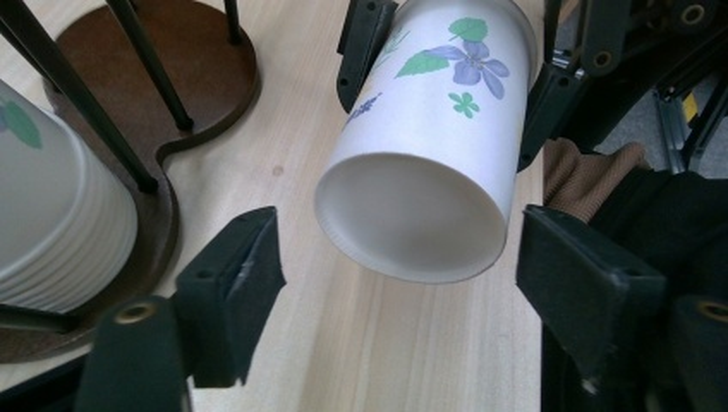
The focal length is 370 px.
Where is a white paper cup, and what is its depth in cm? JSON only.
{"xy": [430, 162], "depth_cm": 8.6}
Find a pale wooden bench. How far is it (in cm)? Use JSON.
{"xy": [292, 129], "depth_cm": 21.0}
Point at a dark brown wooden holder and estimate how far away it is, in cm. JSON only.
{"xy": [198, 59], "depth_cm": 20.7}
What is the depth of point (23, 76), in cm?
19.9
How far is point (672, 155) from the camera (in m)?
1.107
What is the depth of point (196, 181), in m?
0.189
